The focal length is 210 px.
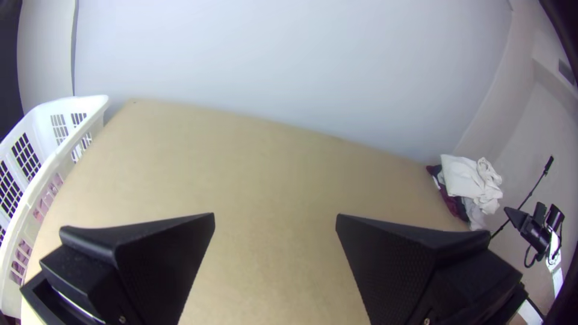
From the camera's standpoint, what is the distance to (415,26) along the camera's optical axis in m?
0.47

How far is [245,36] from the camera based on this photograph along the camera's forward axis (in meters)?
0.49

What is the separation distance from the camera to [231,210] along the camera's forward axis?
30.1cm

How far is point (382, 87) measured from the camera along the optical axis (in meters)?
0.63

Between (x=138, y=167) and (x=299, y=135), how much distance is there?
39.6 centimetres

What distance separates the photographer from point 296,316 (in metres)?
0.20

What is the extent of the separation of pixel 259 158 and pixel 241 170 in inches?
2.24

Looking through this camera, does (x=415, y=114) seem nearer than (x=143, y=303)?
No

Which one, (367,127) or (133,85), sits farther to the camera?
(367,127)

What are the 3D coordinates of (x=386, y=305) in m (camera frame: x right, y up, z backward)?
(0.042, -0.053, -0.057)

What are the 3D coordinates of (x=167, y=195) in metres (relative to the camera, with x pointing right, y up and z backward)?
(-0.160, -0.044, -0.281)

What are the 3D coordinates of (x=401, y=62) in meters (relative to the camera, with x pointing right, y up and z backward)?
(0.448, 0.368, -0.565)

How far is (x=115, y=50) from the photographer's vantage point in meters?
0.44

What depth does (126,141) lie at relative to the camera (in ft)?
1.08

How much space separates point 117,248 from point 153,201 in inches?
10.43

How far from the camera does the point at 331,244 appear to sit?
1.012ft

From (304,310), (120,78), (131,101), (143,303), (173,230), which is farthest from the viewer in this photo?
(120,78)

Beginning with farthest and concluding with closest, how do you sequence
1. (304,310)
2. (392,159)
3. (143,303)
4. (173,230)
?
1. (392,159)
2. (304,310)
3. (173,230)
4. (143,303)

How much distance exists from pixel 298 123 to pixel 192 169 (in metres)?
0.46

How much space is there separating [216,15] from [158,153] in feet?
1.34

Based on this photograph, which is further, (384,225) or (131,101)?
(131,101)

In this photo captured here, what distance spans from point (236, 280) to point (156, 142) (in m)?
0.29

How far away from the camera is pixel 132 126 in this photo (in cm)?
36.5
